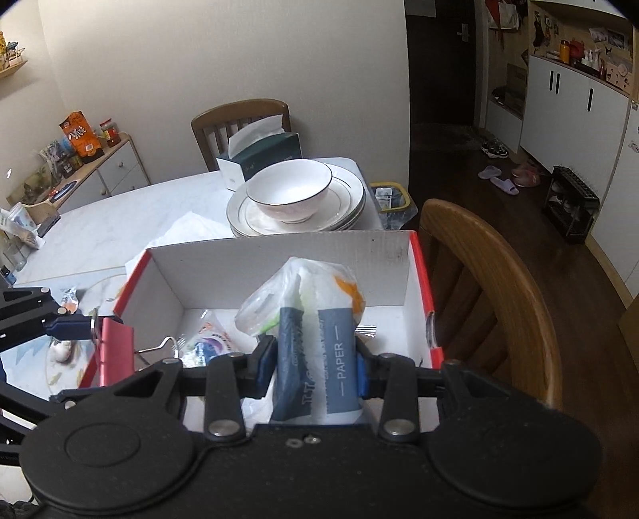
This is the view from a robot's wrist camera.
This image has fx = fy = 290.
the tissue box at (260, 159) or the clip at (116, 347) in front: the clip
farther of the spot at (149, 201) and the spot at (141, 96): the spot at (141, 96)
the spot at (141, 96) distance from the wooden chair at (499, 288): 57.3 in
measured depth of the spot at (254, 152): 19.6 in
